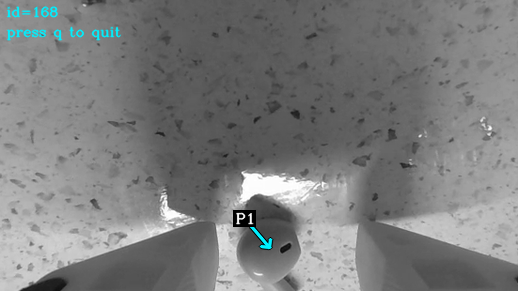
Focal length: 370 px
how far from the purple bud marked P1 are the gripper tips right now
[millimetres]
about 5 millimeters
